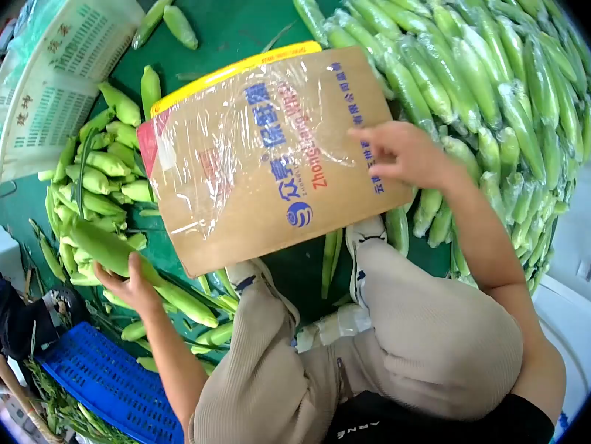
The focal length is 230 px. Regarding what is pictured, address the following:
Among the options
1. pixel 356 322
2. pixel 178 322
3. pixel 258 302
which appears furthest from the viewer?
pixel 178 322

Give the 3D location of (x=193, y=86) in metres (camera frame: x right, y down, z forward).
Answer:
(-0.224, -0.300, 0.402)

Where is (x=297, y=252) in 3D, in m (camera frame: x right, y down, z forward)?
(0.004, 0.080, 0.592)

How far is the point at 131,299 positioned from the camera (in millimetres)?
286

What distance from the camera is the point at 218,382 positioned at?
21.3cm

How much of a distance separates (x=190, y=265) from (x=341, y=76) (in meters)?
0.41

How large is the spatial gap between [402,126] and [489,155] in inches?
10.37

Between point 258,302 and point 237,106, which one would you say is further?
point 258,302

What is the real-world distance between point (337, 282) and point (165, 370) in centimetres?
47.7

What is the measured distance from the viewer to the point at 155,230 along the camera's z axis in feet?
1.82

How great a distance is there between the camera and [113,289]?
276 millimetres

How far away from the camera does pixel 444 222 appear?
50.5 cm

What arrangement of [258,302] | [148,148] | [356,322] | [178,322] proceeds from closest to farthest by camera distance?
[148,148], [258,302], [356,322], [178,322]

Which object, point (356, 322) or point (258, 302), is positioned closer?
point (258, 302)

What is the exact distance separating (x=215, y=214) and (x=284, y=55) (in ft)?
1.20

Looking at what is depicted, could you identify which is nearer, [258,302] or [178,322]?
[258,302]

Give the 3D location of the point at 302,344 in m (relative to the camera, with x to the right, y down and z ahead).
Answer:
(0.022, 0.332, 0.556)

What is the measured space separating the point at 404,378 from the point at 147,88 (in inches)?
30.05

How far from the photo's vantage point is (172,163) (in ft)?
1.06

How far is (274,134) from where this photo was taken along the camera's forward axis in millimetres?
332

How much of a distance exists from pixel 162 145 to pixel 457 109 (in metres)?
0.57

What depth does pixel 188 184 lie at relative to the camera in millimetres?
332

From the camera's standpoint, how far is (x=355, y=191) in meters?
0.36
